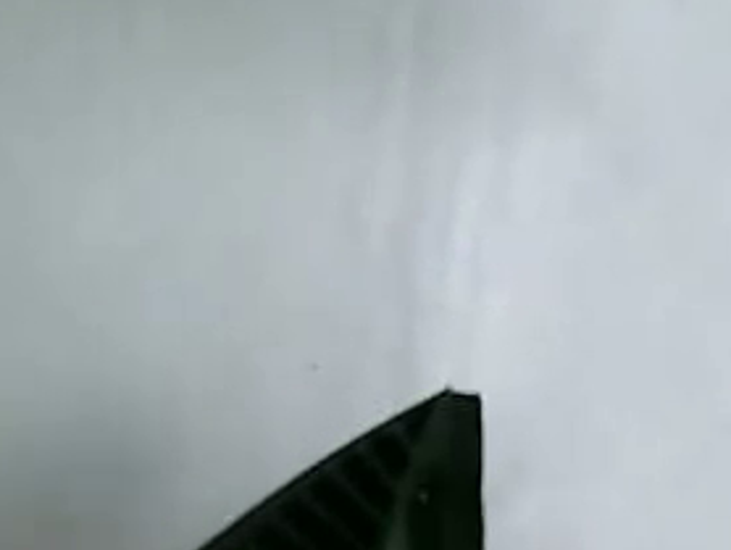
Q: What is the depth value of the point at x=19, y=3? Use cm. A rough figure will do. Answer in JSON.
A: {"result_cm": 20}
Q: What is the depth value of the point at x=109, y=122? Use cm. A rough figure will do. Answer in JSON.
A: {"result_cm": 20}
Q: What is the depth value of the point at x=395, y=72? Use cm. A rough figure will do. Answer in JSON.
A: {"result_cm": 19}
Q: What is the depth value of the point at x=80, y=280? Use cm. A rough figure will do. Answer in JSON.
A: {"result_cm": 21}
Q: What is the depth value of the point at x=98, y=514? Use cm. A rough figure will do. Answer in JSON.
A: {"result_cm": 22}
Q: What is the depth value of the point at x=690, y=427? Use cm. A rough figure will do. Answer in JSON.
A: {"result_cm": 20}
